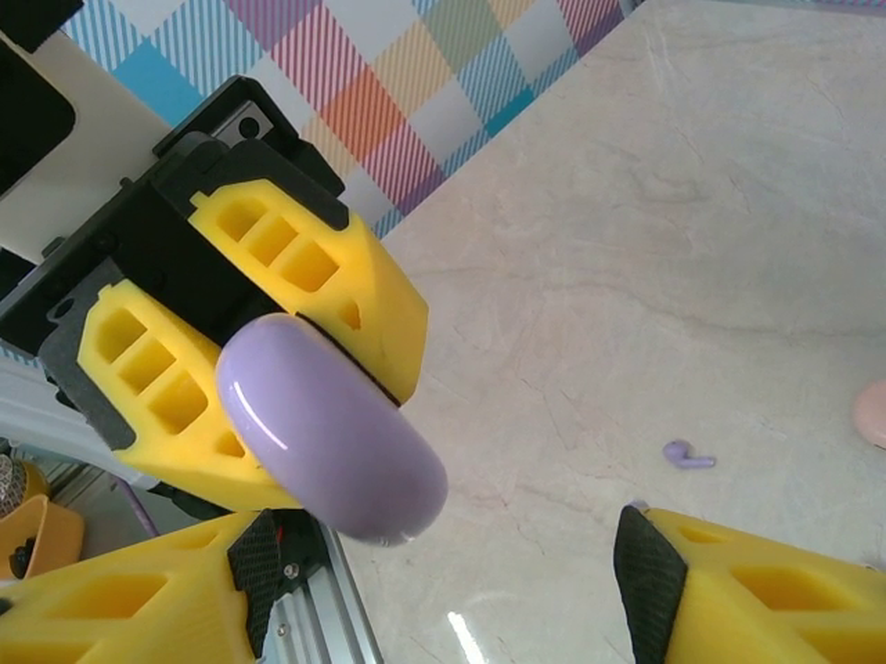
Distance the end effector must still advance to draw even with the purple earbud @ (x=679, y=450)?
9.5 in
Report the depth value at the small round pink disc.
12.8 in
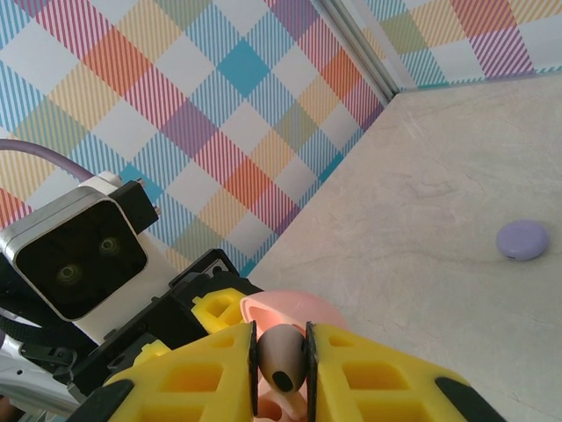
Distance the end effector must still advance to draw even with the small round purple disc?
10.4 in
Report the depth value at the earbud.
3.3 in
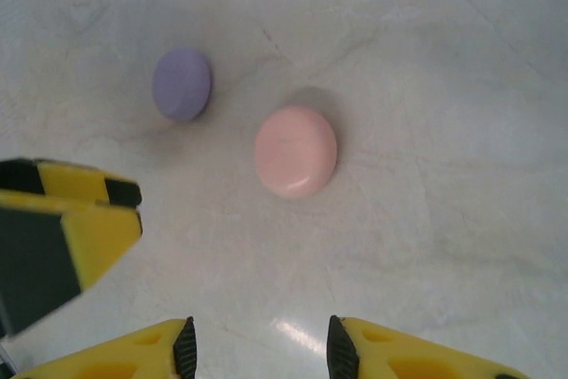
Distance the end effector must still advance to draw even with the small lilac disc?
7.5 in
